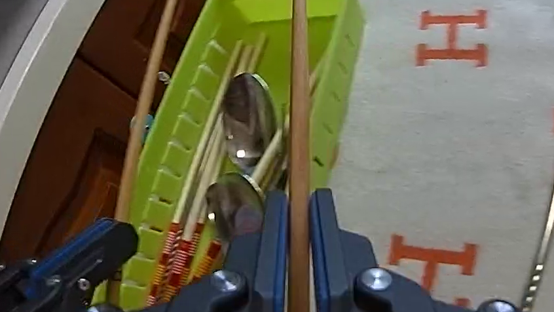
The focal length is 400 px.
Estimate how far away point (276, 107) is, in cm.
27.6
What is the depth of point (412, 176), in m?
0.212
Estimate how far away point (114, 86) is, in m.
0.406
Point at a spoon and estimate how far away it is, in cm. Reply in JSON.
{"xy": [249, 114], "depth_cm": 25.3}
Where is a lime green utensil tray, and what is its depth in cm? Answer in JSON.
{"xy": [242, 7], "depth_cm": 31.8}
